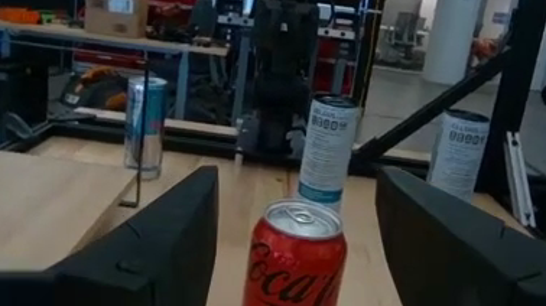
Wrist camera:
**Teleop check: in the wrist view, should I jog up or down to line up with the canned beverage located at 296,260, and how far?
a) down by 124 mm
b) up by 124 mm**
a

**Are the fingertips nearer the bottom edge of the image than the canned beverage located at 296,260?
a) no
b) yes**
a

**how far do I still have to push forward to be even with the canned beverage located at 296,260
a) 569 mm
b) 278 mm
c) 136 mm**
c

